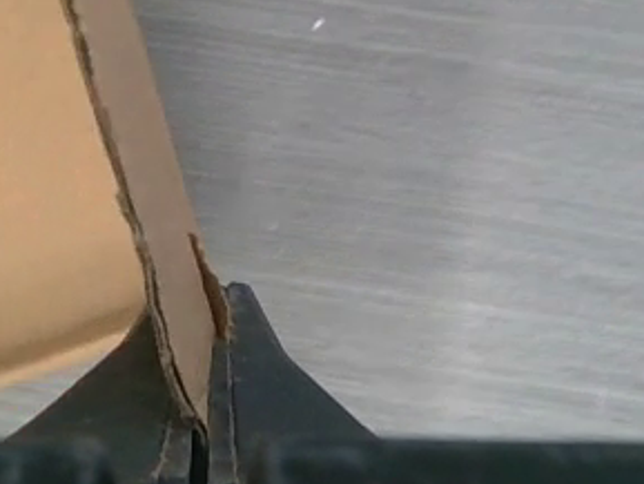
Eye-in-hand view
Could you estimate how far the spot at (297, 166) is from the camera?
30.1 cm.
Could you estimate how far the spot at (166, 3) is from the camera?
29.9 cm.
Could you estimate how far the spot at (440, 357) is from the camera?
30.3 cm.
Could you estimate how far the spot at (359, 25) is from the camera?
30.6 cm.
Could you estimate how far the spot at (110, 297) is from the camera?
27.1 cm.
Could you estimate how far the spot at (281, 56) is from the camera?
30.2 cm.
